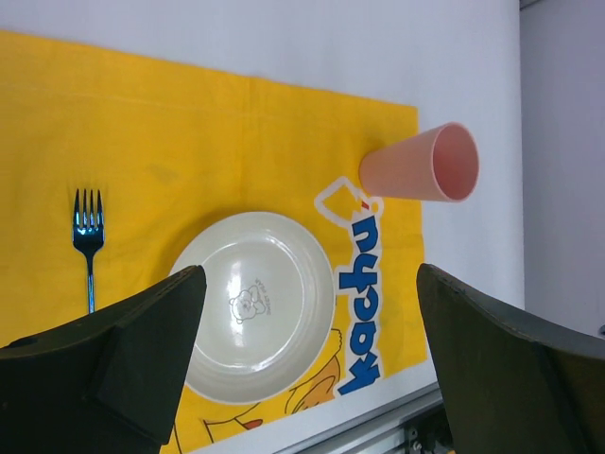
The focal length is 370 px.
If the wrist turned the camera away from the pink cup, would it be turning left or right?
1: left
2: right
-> 1
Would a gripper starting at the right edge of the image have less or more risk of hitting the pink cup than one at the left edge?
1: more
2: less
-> 1
